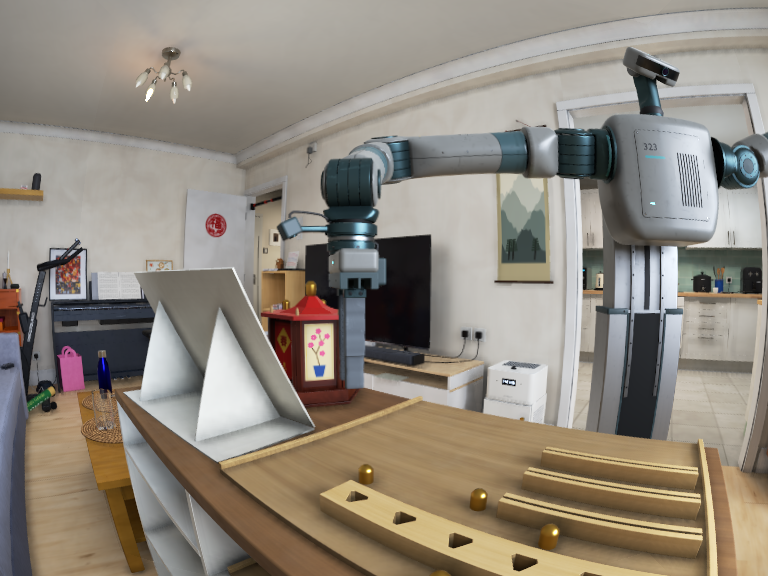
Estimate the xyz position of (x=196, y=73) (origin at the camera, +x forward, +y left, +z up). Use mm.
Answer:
(2258, 1334, 1526)

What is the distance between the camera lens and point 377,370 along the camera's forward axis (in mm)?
2561

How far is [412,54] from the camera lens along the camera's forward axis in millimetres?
2207

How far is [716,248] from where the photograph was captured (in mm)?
3511

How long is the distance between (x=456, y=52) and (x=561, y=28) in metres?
0.70

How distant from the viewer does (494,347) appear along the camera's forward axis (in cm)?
236.0

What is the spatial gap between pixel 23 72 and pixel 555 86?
3646mm

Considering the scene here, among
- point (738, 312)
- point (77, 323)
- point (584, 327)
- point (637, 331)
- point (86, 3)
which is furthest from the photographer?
point (584, 327)

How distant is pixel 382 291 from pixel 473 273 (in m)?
0.62

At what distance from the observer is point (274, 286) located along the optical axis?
3666mm

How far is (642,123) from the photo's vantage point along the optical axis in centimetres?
69.2

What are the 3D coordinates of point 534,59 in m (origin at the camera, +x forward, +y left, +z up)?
(1.970, -0.917, 1.392)

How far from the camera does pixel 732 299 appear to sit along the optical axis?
312.7cm

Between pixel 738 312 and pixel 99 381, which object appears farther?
pixel 738 312

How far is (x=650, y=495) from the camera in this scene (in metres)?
0.30

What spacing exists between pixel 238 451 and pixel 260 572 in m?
0.19

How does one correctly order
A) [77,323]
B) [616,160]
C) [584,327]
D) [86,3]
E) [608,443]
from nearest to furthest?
[608,443] → [616,160] → [86,3] → [77,323] → [584,327]

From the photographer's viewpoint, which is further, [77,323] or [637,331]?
[77,323]

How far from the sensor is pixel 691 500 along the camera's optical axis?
0.27 m

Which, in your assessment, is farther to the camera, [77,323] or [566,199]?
[77,323]

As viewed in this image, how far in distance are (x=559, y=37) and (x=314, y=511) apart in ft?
8.21

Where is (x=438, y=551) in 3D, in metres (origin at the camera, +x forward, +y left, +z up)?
(0.265, -0.044, -0.214)

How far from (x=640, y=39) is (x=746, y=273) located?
3389mm
